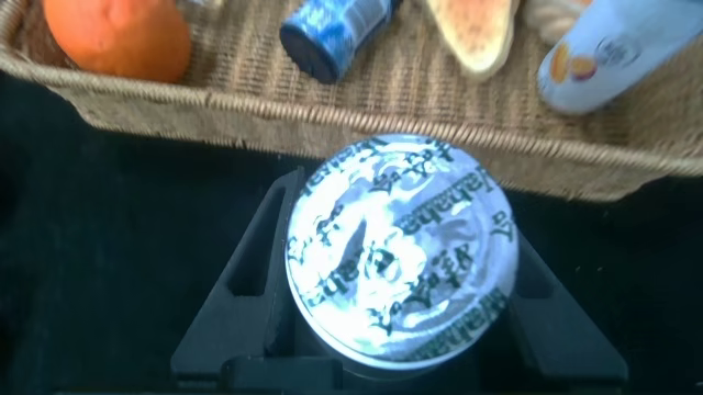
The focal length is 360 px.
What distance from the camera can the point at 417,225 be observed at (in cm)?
7.9

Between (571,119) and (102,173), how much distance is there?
0.330 m

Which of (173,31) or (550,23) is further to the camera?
(550,23)

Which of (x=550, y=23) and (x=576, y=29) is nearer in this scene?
(x=576, y=29)

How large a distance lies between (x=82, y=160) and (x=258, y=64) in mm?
142

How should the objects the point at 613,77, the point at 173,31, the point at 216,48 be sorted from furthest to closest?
the point at 216,48 > the point at 173,31 > the point at 613,77

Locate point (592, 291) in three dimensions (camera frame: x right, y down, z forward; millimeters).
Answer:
(152, 56, 220)

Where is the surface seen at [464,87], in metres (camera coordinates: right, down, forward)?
(0.082, -0.081, 0.253)

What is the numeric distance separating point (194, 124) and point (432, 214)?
0.193 metres

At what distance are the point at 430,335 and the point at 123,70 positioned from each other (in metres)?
0.227

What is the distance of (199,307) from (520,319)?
0.200 m

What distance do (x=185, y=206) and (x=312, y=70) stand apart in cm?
12.6

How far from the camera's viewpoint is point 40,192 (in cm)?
24.5

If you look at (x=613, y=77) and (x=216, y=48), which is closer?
(x=613, y=77)

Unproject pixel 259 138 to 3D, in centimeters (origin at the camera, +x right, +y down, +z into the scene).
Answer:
(-5.9, -4.1, 23.4)

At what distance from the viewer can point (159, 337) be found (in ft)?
0.721

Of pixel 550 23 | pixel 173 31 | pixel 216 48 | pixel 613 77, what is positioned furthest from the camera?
pixel 216 48

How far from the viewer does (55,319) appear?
224mm

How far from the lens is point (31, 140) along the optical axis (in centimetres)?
25.5

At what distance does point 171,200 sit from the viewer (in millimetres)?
242

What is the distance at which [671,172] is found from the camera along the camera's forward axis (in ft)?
0.586

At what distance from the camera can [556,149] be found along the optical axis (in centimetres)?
17.5

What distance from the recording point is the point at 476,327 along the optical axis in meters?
0.077
